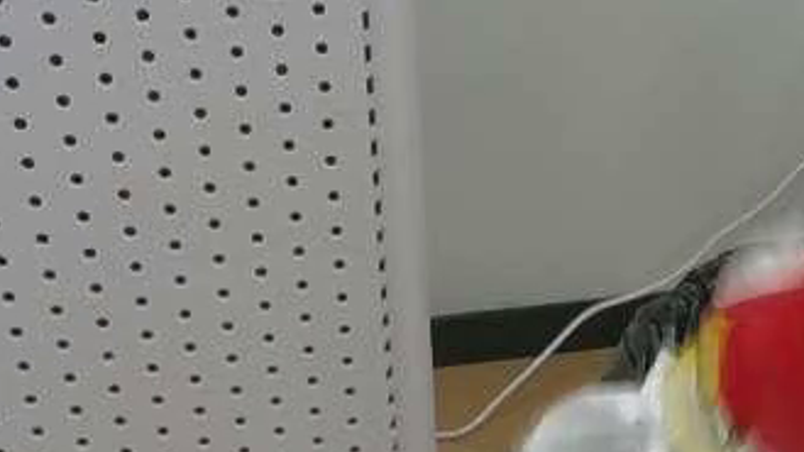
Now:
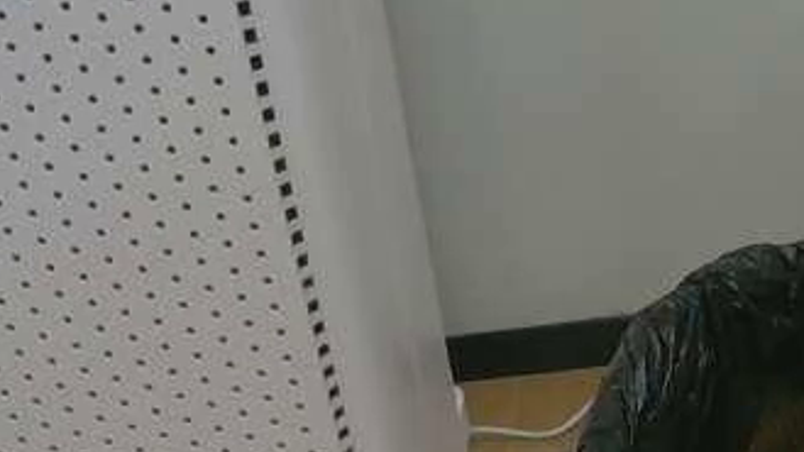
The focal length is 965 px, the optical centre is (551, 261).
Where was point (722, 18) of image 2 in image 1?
[642, 6]
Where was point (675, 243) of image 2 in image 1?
[576, 238]
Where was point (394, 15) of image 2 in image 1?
hidden
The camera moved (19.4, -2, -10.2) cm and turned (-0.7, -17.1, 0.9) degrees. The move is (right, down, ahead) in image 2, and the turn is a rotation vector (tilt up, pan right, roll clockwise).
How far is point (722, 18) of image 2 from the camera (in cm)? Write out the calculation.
Same point in image 1: (642, 6)
Lens distortion: small
With the camera's turn undone = (642, 6) rotated by (0.7, 17.1, -0.9) degrees = (947, -31)
Shift in x = 947 - 722 = 225 px
Pixels from centre = 947 - 551 = 396 px
Depth = (focal length * move right - pixels from centre * move ahead) / shift = (965 * 19.4 - 396 * (-10.2)) / 225 = (18721 - (-4039.2)) / 225 = 22760.2 / 225 = 101.2 cm
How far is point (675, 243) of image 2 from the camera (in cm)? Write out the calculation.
Same point in image 1: (576, 238)
Lens distortion: small
With the camera's turn undone = (576, 238) rotated by (0.7, 17.1, -0.9) degrees = (875, 222)
Shift in x = 875 - 675 = 200 px
Pixels from centre = 875 - 551 = 324 px
Depth = (focal length * move right - pixels from centre * move ahead) / shift = (965 * 19.4 - 324 * (-10.2)) / 200 = (18721 - (-3304.8)) / 200 = 22025.8 / 200 = 110.1 cm
